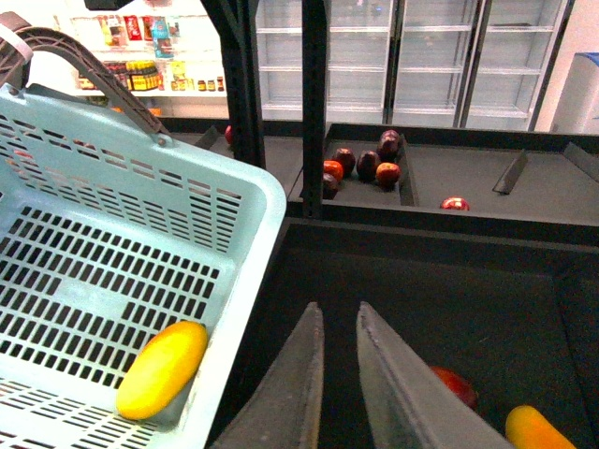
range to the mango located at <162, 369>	14.9 inches
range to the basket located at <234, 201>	14.6 inches
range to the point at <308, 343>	3.1 inches
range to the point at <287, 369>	2.8 inches
